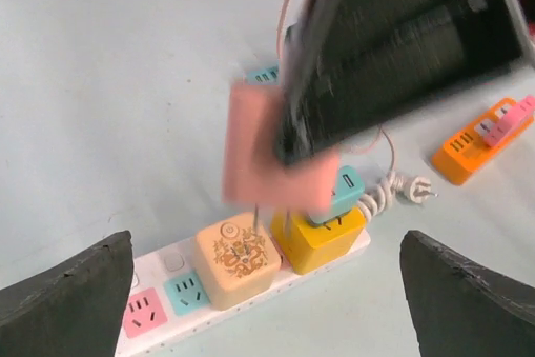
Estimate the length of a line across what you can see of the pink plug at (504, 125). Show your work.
Real span ≈ 7.3 cm
Edges: (486, 144), (533, 97)
Apparent span = √((533 − 486)² + (144 − 97)²) = 66 px
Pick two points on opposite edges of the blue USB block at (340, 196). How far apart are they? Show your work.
Real span ≈ 5.0 cm
Edges: (322, 224), (356, 173)
Apparent span = √((356 − 322)² + (224 − 173)²) = 61 px
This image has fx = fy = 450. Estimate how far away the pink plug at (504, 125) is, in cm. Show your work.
Depth = focal length × real span / apparent span = 450 × 7.3 / 66 = 49.8 cm
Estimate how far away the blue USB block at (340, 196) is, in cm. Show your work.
Depth = focal length × real span / apparent span = 450 × 5.0 / 61 = 36.9 cm
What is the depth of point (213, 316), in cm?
38.6
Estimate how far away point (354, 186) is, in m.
0.353
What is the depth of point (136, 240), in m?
0.444
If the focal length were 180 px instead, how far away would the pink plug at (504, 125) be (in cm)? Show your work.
Depth = focal length × real span / apparent span = 180 × 7.3 / 66 = 19.9 cm
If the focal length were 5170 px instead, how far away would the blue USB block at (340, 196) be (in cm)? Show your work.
Depth = focal length × real span / apparent span = 5170 × 5.0 / 61 = 423.8 cm
